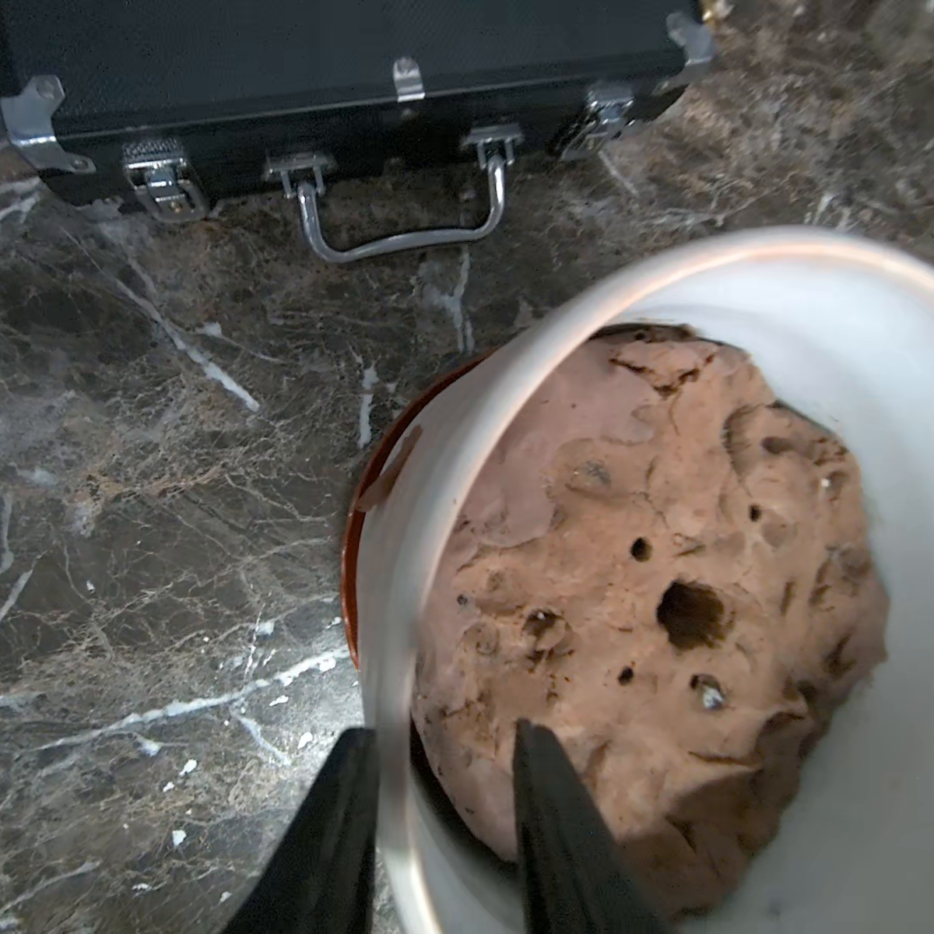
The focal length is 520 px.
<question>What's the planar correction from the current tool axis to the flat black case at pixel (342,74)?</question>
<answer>left 41 millimetres, up 120 millimetres</answer>
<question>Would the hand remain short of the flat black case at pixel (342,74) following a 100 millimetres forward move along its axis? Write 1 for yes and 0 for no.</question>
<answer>1</answer>
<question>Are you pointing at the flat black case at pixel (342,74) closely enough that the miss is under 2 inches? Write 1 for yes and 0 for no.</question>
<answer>0</answer>
